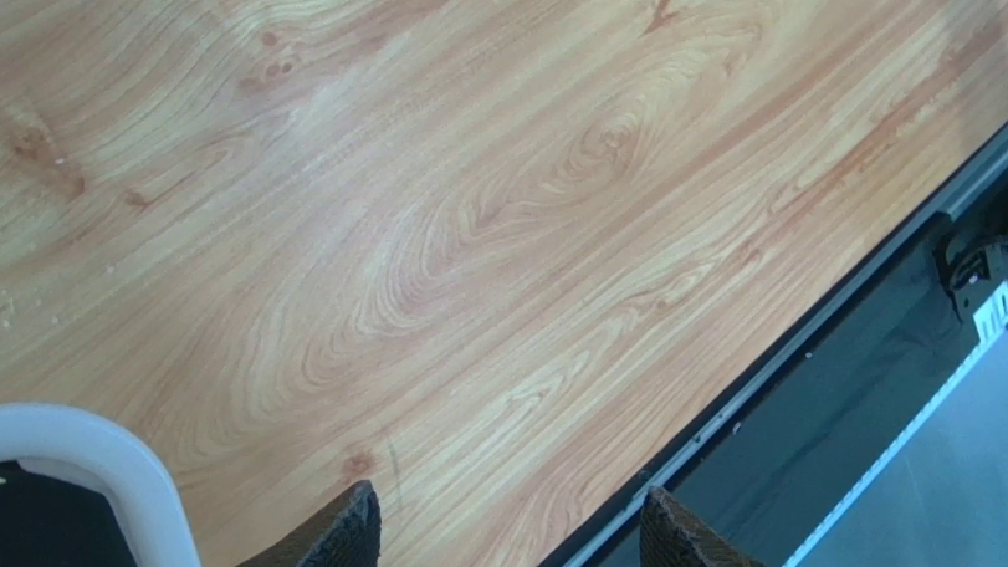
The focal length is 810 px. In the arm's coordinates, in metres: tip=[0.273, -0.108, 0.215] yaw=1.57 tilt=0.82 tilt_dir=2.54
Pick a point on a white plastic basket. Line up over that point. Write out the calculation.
White plastic basket: at (71, 445)
Going straight down, the gripper lands at: (243, 348)
Error right in the image ~ -0.067 m
Error up in the image ~ -0.004 m
Image right, in the arm's axes = (cos(yaw), sin(yaw)) = (cos(1.57), sin(1.57)) = (0.001, 1.000)
Image up, in the arm's axes = (-sin(yaw), cos(yaw)) = (-1.000, 0.001)
Move = error right * image right + error up * image up = -0.067 * (0.001, 1.000) + (-0.004) * (-1.000, 0.001) = (0.004, -0.067) m
New position = tip + move = (0.273, -0.108) + (0.004, -0.067) = (0.277, -0.175) m
Distance to move = sqrt(0.004**2 + (-0.067)**2) = 0.067 m
Lined up already (within 0.02 m)? 0.067 >= 0.02, so no
